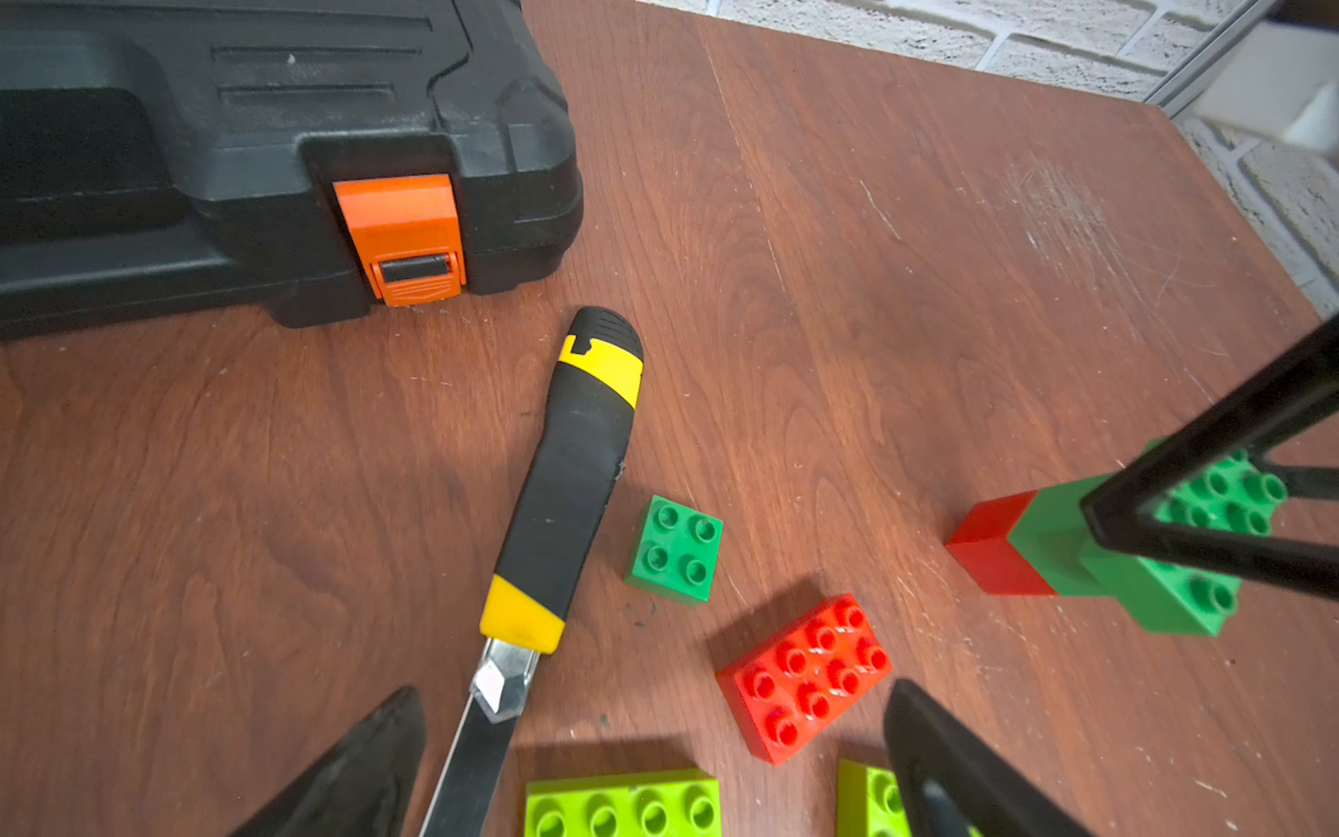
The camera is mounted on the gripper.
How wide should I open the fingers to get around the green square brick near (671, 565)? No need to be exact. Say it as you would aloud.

three centimetres

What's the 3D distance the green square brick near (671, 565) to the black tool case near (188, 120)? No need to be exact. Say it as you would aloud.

twenty centimetres

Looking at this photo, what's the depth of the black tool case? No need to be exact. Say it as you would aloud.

thirteen centimetres

